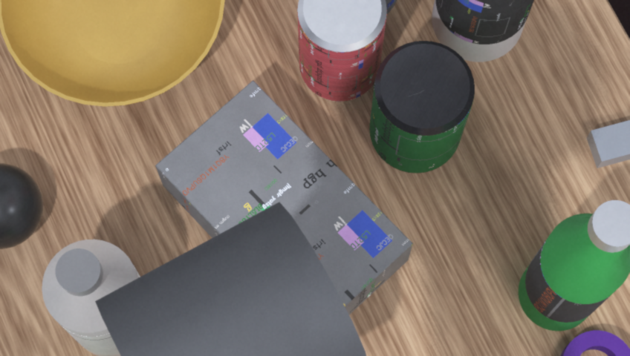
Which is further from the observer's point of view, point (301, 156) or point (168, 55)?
point (168, 55)

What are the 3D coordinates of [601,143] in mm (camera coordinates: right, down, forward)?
(227, -27, 1128)

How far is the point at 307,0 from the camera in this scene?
3.448 ft

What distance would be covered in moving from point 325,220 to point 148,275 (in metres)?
0.405

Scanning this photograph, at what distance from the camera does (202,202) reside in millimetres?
1073

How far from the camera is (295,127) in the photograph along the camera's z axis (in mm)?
1089

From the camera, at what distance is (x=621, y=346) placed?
1.085 meters

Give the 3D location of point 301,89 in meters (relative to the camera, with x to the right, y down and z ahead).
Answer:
(-0.011, -0.072, 1.161)

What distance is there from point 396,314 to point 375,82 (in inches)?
7.40

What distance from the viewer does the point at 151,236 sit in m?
1.128

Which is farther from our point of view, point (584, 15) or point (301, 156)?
point (584, 15)

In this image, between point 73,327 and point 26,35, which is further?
point 26,35

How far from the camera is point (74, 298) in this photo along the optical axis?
96.4 centimetres

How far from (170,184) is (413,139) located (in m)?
0.190

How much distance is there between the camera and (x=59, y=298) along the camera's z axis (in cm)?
97.4

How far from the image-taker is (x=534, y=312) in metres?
1.084

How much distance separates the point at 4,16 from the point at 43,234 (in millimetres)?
176
